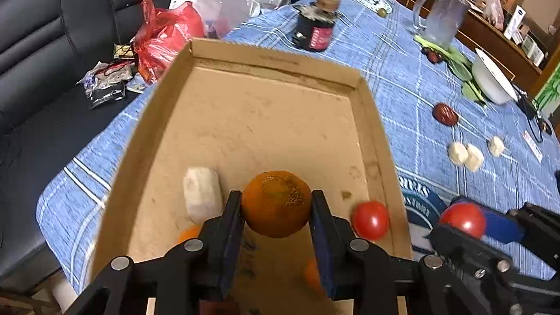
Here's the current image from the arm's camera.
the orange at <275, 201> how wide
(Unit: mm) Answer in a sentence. The orange at <275, 201> is roughly 30 mm across.
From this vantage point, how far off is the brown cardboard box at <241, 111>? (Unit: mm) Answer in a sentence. The distance between the lens and the brown cardboard box at <241, 111> is 244 mm.
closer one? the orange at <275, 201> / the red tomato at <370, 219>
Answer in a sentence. Comparing how far the orange at <275, 201> and the red tomato at <370, 219> are from the camera, the nearer is the orange.
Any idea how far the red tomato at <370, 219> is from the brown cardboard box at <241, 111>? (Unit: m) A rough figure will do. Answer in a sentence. As the crow flies, the red tomato at <370, 219> to the brown cardboard box at <241, 111> is 0.15 m.
